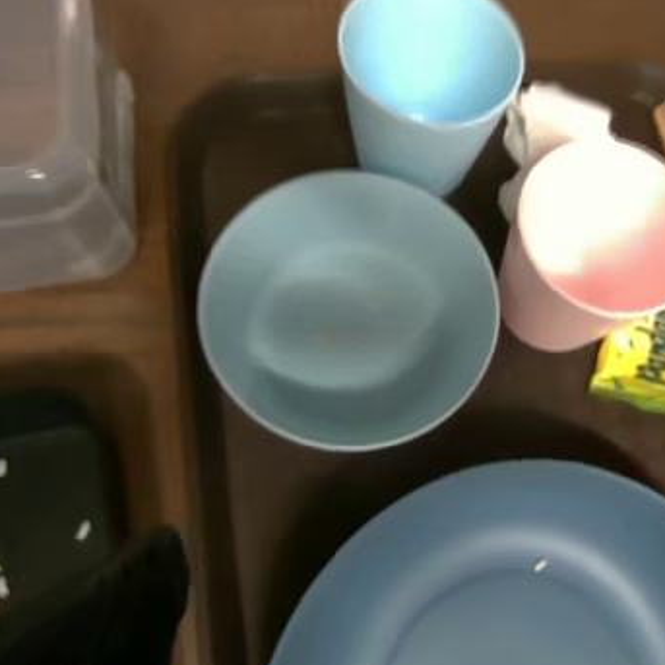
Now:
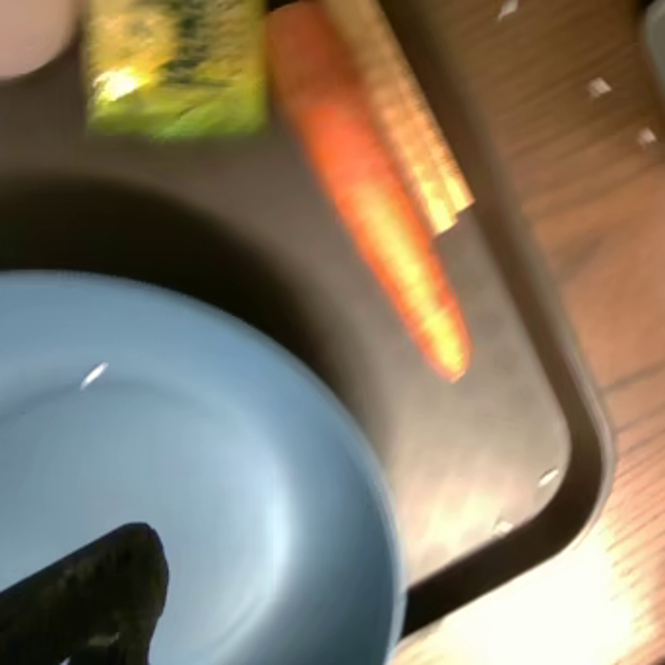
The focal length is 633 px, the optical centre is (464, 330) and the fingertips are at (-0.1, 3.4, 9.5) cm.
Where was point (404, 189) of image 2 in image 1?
out of view
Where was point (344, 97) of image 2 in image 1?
out of view
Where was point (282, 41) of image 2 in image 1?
out of view
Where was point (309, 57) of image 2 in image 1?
out of view
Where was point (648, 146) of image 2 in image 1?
out of view
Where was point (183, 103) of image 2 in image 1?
[651, 391]
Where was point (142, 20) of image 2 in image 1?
[633, 338]
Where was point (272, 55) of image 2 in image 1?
out of view
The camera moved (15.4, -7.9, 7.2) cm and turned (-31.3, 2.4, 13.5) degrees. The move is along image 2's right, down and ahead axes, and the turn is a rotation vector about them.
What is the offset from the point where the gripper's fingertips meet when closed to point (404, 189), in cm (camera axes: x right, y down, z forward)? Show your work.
In image 1: out of view, so can't triangulate
Depth by eye ~ 21.1 cm
Right of the camera = (x - centre x) * depth / focal length = (404 - 464) * 21.1 / 633 = -2.0 cm
Down from the camera = (y - centre y) * depth / focal length = (189 - 330) * 21.1 / 633 = -4.7 cm
Offset = (right, down, depth) - fingertips = (-2.0, -4.7, 21.1) - (-0.1, 3.4, 9.5) = (-1.9, -8.1, 11.6) cm
Between the fingers? no
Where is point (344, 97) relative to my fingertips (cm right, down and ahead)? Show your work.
In image 1: out of view, so can't triangulate
Depth by eye ~ 19.4 cm
Right of the camera = (x - centre x) * depth / focal length = (344 - 464) * 19.4 / 633 = -3.7 cm
Down from the camera = (y - centre y) * depth / focal length = (97 - 330) * 19.4 / 633 = -7.1 cm
Offset = (right, down, depth) - fingertips = (-3.7, -7.1, 19.4) - (-0.1, 3.4, 9.5) = (-3.6, -10.5, 9.9) cm
Between the fingers? no
